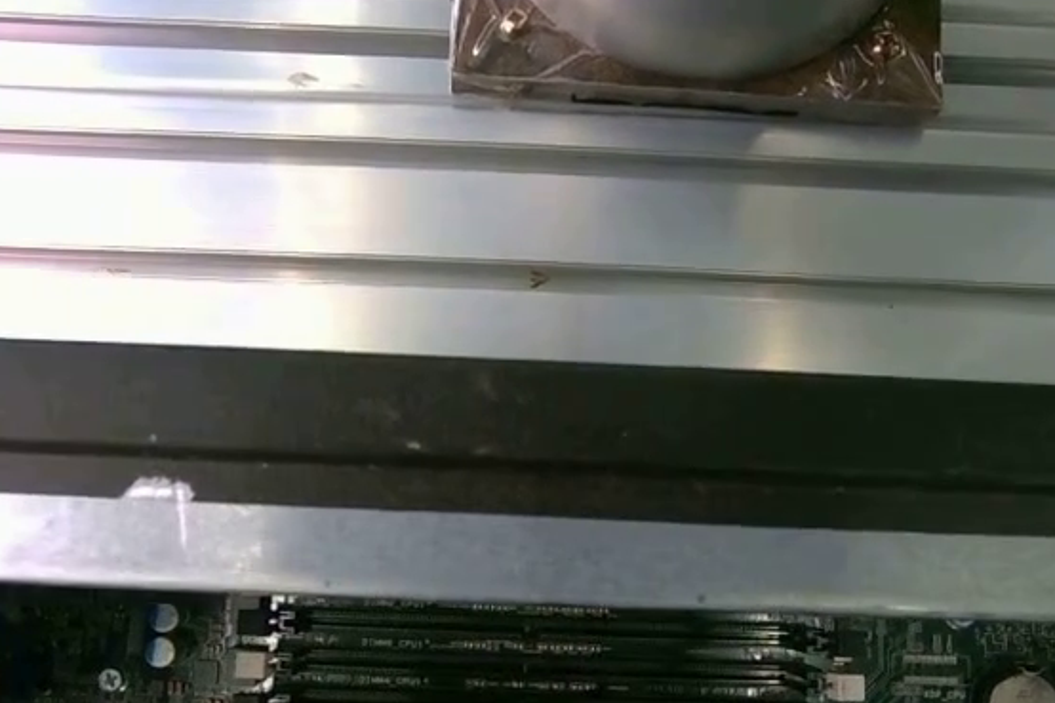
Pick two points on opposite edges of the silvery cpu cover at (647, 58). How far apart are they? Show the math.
Actual size ≈ 15.8 cm
Opposite edges: (454, 58), (939, 58)
Apparent size = 939 - 454 = 485 px
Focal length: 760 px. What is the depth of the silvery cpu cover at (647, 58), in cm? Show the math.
Distance from the camera = focal length × actual size / apparent size = 760 × 15.8 / 485 = 24.8 cm
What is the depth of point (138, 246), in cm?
23.8
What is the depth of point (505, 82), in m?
0.240
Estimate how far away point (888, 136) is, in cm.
25.0
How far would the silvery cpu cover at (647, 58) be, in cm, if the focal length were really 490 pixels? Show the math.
Distance from the camera = focal length × actual size / apparent size = 490 × 15.8 / 485 = 16.0 cm
